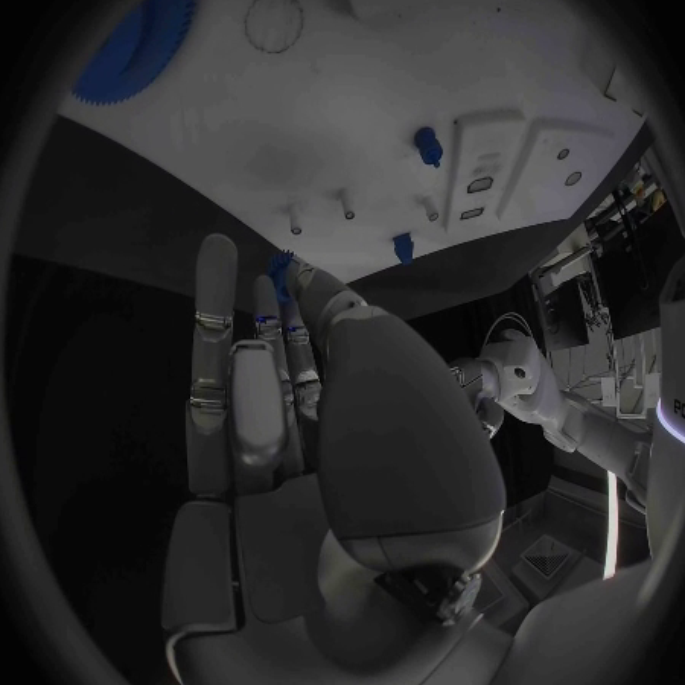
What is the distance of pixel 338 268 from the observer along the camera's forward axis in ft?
0.790

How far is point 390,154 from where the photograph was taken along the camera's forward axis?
112 mm

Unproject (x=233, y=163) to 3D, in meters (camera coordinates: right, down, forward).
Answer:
(-0.063, -0.084, 0.092)

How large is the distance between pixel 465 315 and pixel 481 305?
0.388 ft

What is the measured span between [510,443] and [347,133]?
5.000ft

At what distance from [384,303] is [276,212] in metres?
0.302

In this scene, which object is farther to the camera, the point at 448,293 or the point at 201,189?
the point at 448,293

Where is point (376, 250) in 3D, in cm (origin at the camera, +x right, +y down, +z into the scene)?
(3.9, -8.3, 22.1)

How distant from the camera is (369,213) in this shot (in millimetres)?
165

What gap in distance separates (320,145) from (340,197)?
44 mm

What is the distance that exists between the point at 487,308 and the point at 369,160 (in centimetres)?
127.4

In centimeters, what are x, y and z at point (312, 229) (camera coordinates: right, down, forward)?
(-2.6, -8.0, 16.8)

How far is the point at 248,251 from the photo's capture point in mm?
175

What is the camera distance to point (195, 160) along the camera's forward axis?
3.14 inches

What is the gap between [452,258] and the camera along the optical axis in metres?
0.274

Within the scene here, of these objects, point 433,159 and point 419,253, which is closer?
point 433,159

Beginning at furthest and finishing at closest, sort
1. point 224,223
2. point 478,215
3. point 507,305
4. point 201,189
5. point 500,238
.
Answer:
point 507,305
point 500,238
point 478,215
point 224,223
point 201,189

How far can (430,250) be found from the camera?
0.239 m

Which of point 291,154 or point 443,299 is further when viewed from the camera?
point 443,299

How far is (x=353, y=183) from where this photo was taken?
0.433 ft

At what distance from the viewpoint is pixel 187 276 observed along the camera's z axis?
0.172m

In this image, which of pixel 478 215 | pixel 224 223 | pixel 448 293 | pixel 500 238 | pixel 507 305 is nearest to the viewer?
pixel 224 223

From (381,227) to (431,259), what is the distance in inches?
4.83
